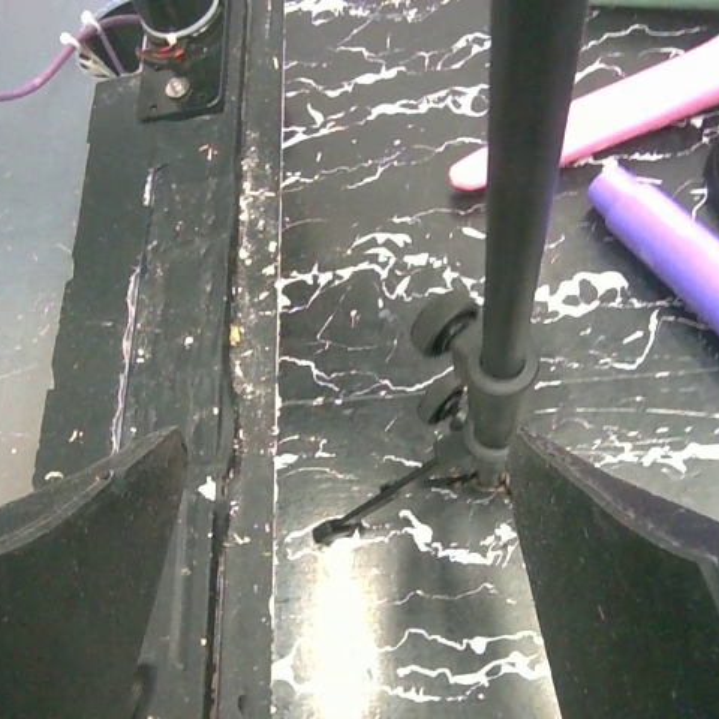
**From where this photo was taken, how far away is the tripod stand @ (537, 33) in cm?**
6.7 cm.

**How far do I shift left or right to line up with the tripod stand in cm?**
Right 2.3 cm.

